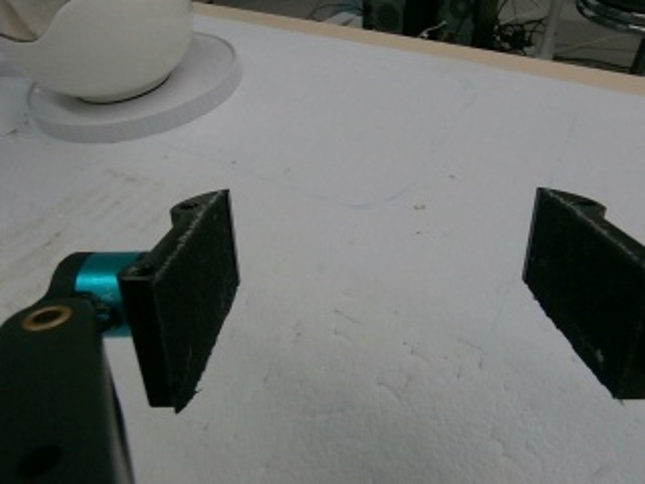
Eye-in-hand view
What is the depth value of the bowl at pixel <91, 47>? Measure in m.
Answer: 0.282
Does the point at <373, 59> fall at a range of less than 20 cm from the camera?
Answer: No
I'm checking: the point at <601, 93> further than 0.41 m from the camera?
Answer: No
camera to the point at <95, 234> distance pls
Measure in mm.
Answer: 251
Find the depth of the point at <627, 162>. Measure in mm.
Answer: 248
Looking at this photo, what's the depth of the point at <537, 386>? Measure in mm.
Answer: 163
